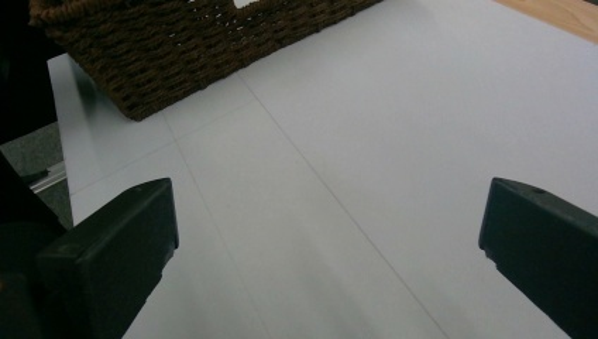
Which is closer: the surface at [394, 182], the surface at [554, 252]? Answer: the surface at [554, 252]
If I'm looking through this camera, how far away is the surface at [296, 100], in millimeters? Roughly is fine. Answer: approx. 309 millimeters
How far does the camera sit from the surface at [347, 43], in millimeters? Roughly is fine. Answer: approx. 350 millimeters
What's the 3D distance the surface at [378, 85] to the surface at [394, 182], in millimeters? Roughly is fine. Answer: approx. 113 millimeters
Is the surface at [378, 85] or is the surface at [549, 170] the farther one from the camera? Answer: the surface at [378, 85]
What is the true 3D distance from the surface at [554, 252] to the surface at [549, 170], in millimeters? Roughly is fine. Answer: approx. 209 millimeters
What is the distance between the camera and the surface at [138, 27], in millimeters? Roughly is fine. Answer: approx. 264 millimeters
